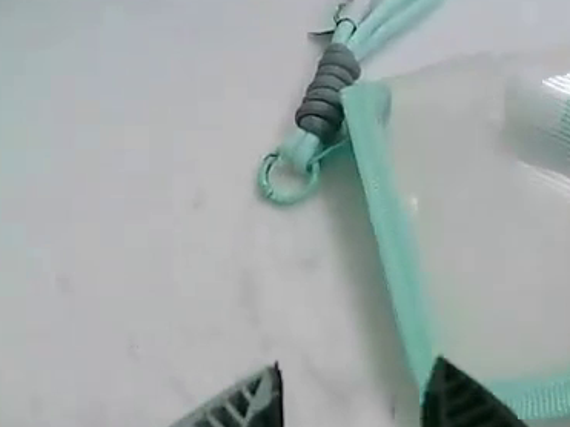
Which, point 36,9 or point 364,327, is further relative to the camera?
point 36,9

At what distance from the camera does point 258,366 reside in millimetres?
231

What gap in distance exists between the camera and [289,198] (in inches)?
9.98

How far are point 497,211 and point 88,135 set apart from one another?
16.9 cm

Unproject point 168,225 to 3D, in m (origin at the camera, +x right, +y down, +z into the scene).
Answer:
(-0.044, 0.004, 0.266)

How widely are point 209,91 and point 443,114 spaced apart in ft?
0.315

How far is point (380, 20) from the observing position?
0.277m

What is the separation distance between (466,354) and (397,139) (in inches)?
3.28

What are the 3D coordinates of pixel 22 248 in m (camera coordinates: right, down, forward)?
(-0.103, 0.014, 0.279)

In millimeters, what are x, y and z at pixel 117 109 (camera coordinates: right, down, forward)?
(-70, -43, 297)

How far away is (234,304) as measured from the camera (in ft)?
0.800

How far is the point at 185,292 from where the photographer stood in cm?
25.1

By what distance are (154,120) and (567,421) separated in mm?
192

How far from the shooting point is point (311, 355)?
0.228 meters

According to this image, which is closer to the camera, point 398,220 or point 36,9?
point 398,220

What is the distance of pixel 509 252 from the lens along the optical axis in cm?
22.5

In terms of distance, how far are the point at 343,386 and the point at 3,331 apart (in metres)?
0.132

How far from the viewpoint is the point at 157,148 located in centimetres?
28.3

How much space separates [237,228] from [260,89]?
0.060 meters

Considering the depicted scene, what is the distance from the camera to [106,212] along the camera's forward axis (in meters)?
0.276
